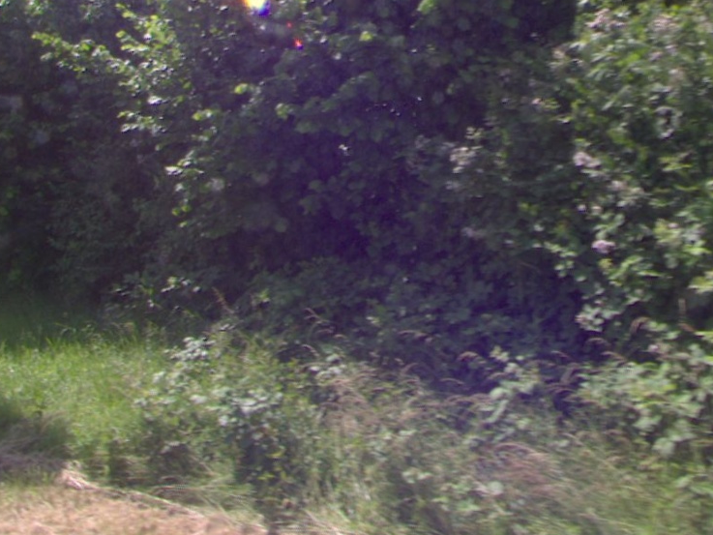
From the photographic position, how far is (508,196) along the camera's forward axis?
6.61 metres

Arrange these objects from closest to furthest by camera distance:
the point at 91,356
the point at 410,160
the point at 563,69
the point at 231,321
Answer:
1. the point at 563,69
2. the point at 410,160
3. the point at 231,321
4. the point at 91,356

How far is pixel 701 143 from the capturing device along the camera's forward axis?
6019 mm

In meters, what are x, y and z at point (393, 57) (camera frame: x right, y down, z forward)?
(0.30, -1.63, 7.56)

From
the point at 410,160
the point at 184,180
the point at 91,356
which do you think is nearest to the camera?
the point at 410,160

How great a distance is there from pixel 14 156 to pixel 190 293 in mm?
3285

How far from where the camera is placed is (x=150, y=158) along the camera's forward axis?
10716 mm

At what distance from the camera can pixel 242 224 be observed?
942 centimetres

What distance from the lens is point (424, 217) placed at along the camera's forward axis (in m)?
7.92

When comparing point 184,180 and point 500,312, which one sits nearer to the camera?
point 500,312

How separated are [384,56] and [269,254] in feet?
11.3

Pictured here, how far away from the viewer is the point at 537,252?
6.51 m

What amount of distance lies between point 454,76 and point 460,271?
1.55 metres

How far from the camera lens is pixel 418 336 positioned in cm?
678

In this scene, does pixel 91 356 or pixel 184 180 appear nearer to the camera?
pixel 91 356

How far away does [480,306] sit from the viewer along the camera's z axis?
23.3 feet

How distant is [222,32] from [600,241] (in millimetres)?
4324

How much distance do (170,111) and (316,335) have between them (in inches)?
128

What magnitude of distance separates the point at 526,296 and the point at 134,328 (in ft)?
14.5

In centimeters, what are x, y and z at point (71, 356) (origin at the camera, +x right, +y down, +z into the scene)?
(-262, 78, 883)

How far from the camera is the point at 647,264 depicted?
5907mm

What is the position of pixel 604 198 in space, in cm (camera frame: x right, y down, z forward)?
(163, -44, 623)
